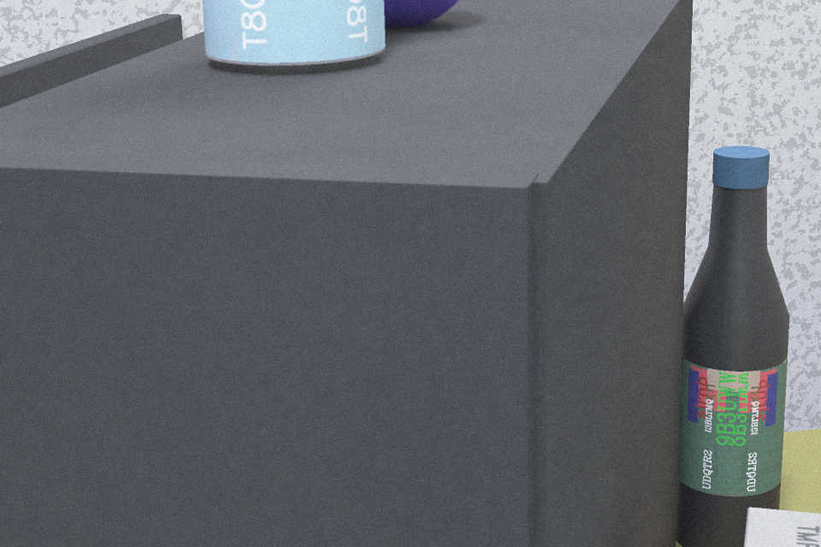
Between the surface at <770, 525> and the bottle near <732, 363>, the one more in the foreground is the surface at <770, 525>.
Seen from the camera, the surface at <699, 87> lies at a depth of 1176 mm.
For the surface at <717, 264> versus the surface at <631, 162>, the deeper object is the surface at <717, 264>.
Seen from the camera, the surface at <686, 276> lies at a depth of 1222 mm.
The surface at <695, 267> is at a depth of 1221 mm.
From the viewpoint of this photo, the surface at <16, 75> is 664 mm away.
